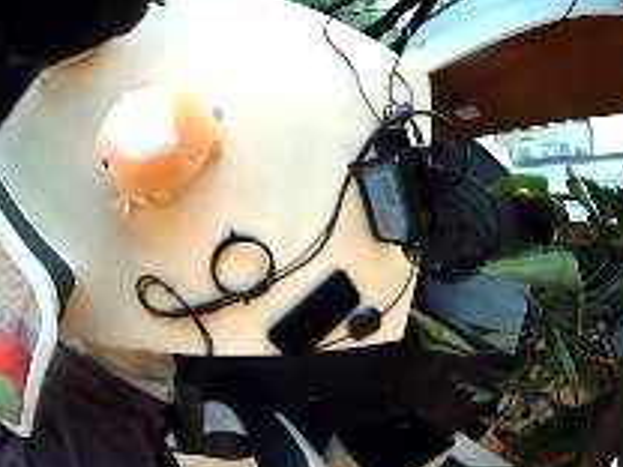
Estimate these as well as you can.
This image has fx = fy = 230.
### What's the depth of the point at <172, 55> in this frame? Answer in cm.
20.9 centimetres

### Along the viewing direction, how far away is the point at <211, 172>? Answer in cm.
24.8 centimetres

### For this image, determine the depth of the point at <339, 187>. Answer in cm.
31.3 centimetres

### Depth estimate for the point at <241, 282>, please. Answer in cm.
27.4 centimetres

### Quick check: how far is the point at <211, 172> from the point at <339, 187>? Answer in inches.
6.8 inches

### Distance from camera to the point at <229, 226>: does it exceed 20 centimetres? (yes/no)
Yes

